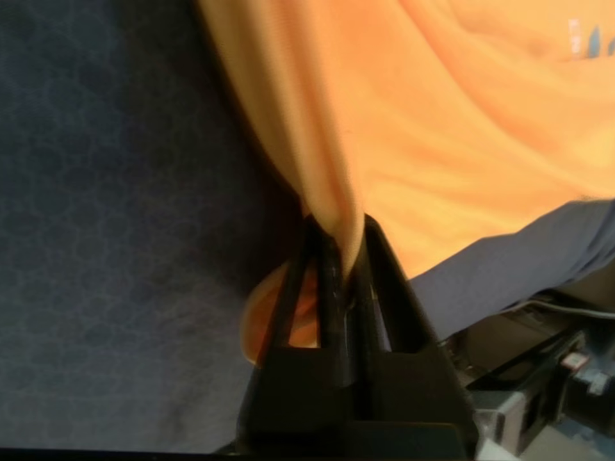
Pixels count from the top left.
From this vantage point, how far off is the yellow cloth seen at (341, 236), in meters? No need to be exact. Roughly 0.11 m.
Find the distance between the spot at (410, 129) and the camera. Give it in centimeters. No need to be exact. I'd estimate 15 cm.
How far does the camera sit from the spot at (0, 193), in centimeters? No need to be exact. 8 cm.
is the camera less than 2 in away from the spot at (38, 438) No.
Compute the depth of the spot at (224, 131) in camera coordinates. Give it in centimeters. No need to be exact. About 11 cm from the camera.
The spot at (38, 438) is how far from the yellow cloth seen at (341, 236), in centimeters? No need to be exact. About 10 cm, straight-line.
